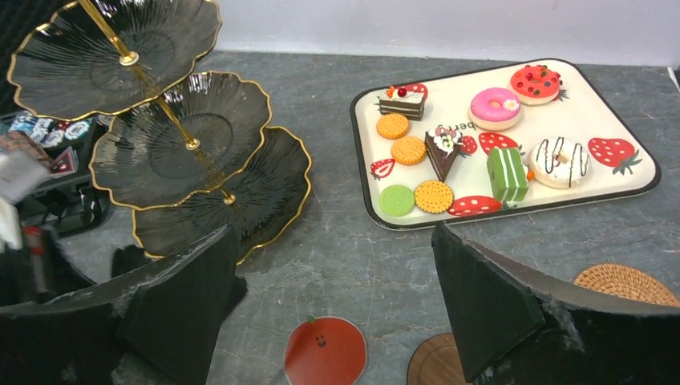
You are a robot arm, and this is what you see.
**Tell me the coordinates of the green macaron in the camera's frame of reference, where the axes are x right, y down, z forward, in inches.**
(3.0, 0.2, 17.4)

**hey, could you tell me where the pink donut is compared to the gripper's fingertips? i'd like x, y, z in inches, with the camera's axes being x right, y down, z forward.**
(8.9, -5.6, 13.4)

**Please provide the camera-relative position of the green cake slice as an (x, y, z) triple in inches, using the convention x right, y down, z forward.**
(8.1, -1.2, 16.6)

